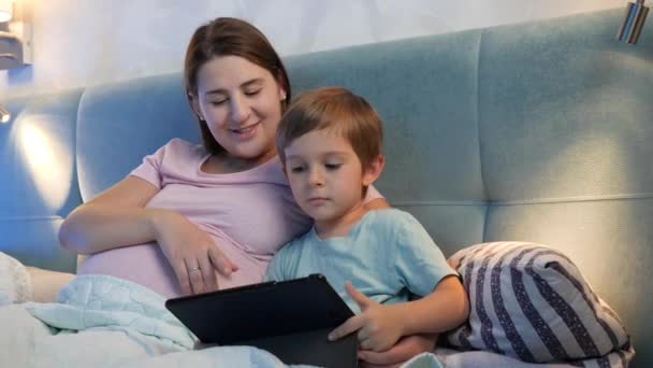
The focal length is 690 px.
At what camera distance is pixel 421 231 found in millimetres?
1054

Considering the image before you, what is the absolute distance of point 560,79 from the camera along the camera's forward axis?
1.14 metres

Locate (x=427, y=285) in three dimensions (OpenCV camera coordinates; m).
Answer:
(0.15, 0.15, 1.01)

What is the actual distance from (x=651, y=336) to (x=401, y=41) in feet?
2.26

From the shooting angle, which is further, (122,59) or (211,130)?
(122,59)

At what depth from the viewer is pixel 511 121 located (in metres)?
1.18

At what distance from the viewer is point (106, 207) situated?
127cm

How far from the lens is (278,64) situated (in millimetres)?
1379

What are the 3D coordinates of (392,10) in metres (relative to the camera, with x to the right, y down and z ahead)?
(0.15, -0.38, 1.52)

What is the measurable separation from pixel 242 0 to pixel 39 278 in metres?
0.83

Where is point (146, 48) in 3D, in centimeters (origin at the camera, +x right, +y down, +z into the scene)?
(-51, -38, 196)

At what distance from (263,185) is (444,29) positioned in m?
0.52

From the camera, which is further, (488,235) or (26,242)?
(26,242)

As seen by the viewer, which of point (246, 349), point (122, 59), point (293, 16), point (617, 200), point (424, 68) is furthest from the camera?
point (122, 59)

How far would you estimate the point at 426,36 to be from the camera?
4.34 feet

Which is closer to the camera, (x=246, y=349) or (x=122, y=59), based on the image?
(x=246, y=349)

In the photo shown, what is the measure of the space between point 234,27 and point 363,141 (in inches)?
16.6

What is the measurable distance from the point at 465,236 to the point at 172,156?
604 millimetres

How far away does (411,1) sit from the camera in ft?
4.90

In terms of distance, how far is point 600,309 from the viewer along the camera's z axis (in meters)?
0.95

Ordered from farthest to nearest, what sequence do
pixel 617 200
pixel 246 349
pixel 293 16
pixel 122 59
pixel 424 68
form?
pixel 122 59
pixel 293 16
pixel 424 68
pixel 617 200
pixel 246 349

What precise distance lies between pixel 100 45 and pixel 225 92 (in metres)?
0.95

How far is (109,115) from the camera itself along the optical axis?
1.74 meters
